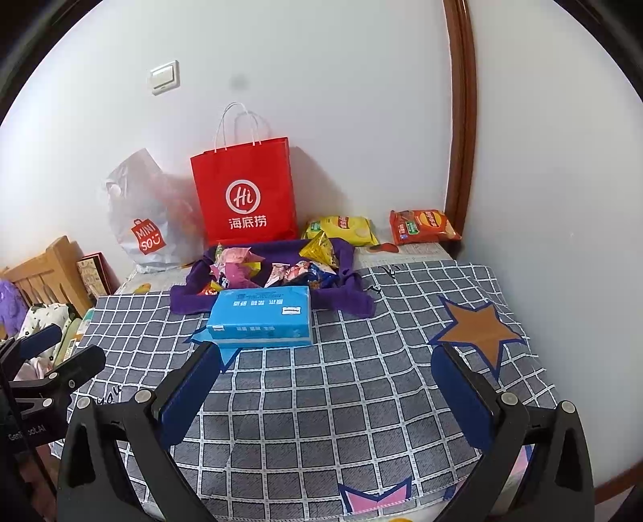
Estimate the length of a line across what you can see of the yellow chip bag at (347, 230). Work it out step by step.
Physical span ≈ 16.9 cm
Endpoints: (305, 229), (371, 232)
Span in pixels = √((371 - 305)² + (232 - 229)²) = 66 px
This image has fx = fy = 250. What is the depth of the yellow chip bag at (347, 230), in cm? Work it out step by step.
Distance = focal length × physical span / span in pixels = 250 × 16.9 / 66 = 64.0 cm
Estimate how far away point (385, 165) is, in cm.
61.8
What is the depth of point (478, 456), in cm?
19.2
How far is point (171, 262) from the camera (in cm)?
56.3
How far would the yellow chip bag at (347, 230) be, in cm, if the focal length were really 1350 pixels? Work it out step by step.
Distance = focal length × physical span / span in pixels = 1350 × 16.9 / 66 = 345.7 cm
